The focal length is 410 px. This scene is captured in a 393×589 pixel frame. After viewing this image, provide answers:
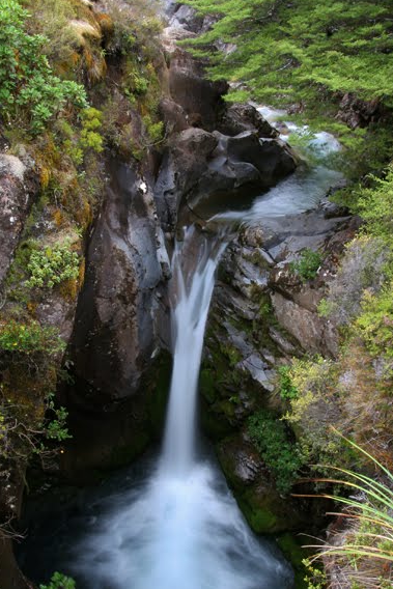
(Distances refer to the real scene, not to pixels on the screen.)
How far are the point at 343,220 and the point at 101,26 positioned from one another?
6.24 m

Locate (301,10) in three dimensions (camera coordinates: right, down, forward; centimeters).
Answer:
(191, -516, 781)

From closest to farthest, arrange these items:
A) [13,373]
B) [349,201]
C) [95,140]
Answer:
1. [13,373]
2. [95,140]
3. [349,201]

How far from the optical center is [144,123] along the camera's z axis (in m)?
9.38

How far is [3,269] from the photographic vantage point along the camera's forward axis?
4943mm

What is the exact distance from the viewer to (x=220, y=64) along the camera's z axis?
931 centimetres

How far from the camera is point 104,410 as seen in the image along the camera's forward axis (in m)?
8.27

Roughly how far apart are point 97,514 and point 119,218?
6.03 m

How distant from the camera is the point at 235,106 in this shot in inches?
572

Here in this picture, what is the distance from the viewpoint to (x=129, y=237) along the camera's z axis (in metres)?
8.21

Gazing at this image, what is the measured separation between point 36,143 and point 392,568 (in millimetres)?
5874

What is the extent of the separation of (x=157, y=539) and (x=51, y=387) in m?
4.45

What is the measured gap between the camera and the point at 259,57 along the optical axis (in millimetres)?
7850

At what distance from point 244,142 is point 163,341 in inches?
291

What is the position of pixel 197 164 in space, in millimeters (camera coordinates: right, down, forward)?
(24, -3494, 11290)

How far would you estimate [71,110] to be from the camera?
6.63 metres

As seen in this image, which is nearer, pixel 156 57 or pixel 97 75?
pixel 97 75

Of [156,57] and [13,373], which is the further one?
[156,57]

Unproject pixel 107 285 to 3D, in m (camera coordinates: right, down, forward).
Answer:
(-1.66, -0.16, 7.64)

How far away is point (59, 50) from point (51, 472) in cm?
744

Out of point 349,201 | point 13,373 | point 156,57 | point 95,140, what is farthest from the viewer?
point 156,57

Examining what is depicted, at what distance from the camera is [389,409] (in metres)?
4.11

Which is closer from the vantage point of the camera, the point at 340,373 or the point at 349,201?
the point at 340,373
